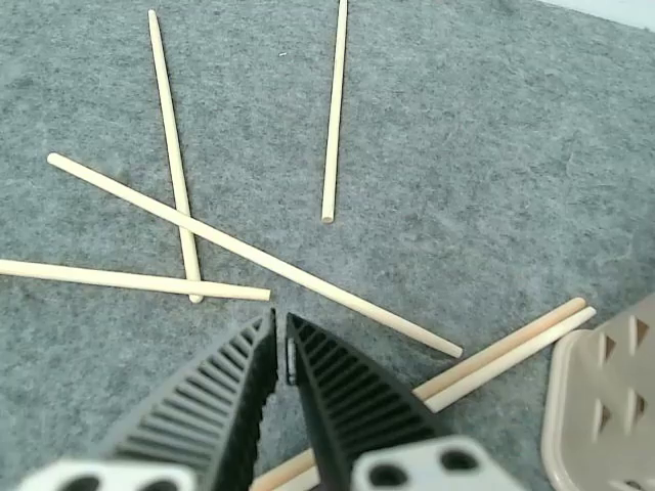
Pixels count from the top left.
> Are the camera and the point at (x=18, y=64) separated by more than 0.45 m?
No
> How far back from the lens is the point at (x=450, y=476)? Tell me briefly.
Looks like 0.071 m.
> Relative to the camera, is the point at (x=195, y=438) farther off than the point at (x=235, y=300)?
No
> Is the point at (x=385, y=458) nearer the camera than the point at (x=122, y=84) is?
Yes
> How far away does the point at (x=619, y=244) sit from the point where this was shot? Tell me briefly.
About 0.237 m from the camera.
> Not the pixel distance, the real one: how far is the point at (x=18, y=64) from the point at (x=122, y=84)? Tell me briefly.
Around 0.054 m.
